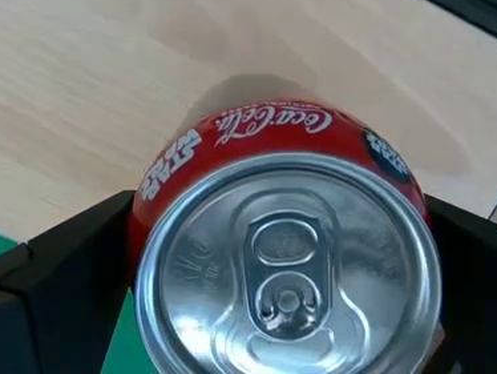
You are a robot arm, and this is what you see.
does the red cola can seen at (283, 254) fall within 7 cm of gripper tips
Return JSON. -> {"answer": true}
